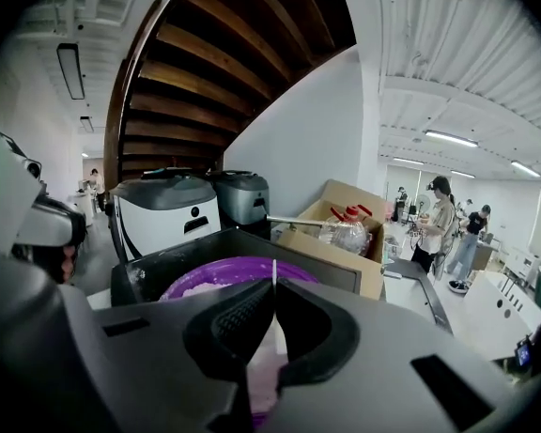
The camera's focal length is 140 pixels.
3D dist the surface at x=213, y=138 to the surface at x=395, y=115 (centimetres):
330.5
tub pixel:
x=217, y=277
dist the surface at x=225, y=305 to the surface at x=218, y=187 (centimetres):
119.8
